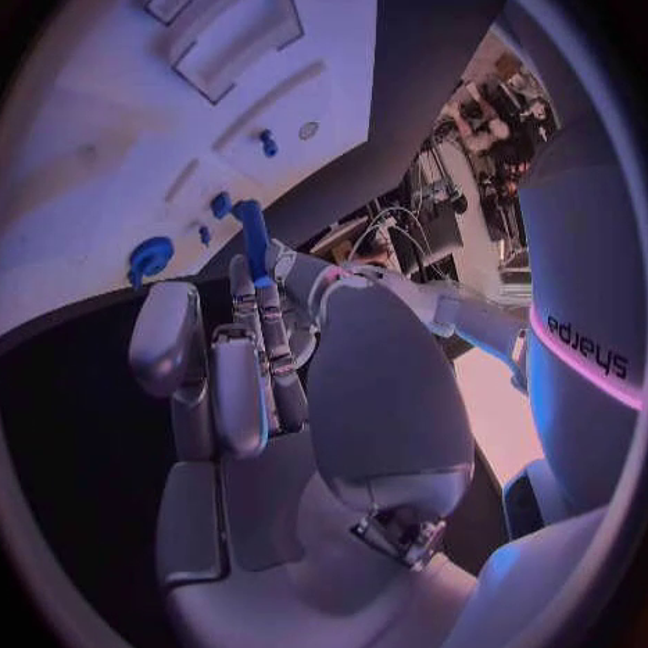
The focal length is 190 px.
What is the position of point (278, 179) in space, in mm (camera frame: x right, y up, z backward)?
(-63, 162, -226)

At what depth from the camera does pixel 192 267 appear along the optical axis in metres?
0.302

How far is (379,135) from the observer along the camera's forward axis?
237 mm

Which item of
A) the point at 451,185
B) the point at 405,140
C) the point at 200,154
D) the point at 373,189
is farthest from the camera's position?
the point at 451,185

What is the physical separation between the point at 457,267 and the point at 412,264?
65.30 inches

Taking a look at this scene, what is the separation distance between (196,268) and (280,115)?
30.3cm

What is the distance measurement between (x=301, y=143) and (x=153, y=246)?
0.203 m

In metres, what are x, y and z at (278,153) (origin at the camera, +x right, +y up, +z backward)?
(-0.051, 0.155, -0.174)

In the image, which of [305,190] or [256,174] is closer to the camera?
[256,174]

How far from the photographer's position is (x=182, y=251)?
23.3 centimetres

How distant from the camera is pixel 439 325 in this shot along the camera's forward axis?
41.2 centimetres

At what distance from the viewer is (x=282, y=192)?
0.269 metres

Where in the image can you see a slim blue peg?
(253, 239)

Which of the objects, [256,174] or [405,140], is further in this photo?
[405,140]

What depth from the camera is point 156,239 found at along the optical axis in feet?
0.527

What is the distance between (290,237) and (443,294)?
1.419 ft

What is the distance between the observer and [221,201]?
175 millimetres

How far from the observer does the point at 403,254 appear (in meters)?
1.375
